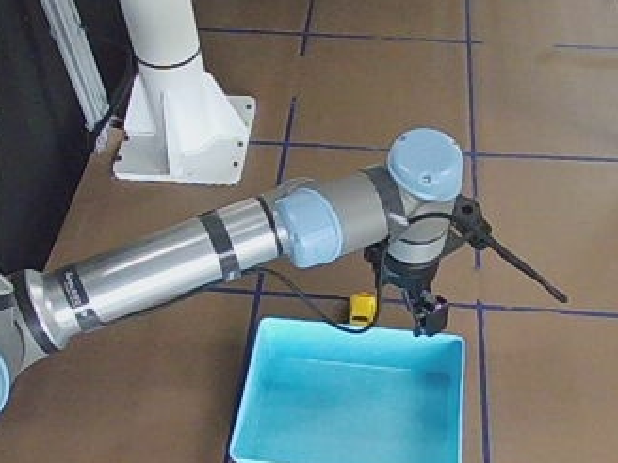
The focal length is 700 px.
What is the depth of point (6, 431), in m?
1.094
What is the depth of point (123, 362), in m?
1.169
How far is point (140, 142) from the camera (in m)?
1.458
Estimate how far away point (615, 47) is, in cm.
168.6
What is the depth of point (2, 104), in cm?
60.3
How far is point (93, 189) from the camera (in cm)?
140.2
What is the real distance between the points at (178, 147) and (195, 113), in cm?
7.5
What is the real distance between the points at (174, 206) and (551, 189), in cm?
75.6
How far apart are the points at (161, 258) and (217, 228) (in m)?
0.070
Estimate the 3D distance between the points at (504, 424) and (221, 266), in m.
0.554
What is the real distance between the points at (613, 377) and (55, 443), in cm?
90.6
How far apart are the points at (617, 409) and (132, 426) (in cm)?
77.5
